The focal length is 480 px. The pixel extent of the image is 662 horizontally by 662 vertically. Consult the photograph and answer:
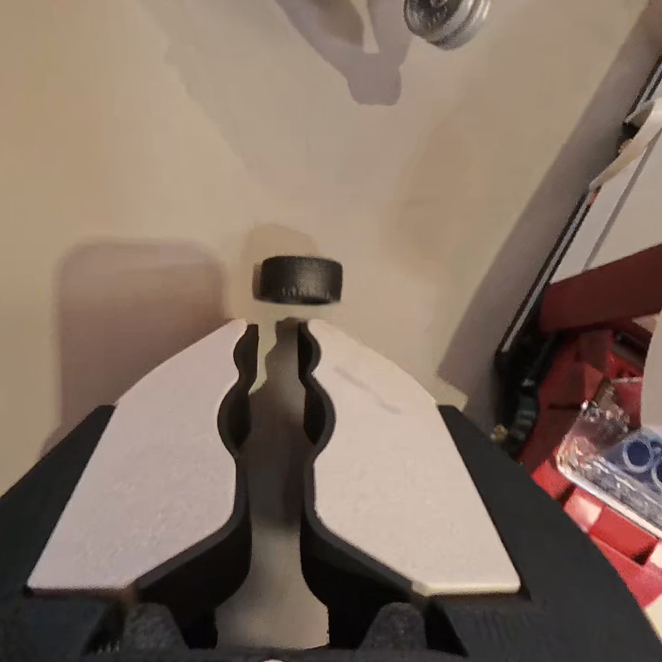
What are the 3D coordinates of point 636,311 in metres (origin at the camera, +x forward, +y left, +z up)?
(0.121, -0.070, 0.004)

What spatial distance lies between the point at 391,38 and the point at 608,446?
5.65 inches

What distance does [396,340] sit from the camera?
156 mm

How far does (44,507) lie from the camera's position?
69mm

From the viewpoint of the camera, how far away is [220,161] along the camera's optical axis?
0.501 ft

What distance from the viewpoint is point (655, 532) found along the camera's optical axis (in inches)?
4.75

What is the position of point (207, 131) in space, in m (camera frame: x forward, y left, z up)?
(0.153, 0.040, 0.062)

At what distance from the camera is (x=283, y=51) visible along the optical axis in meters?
0.163

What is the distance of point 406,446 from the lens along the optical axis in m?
0.086

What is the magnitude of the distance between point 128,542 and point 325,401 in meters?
0.045

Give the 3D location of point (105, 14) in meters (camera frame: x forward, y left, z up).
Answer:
(0.152, 0.072, 0.099)

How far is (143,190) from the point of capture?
5.75 inches

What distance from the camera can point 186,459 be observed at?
0.079 meters

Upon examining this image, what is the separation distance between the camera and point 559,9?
0.188 meters

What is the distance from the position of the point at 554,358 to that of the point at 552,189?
6.5 centimetres
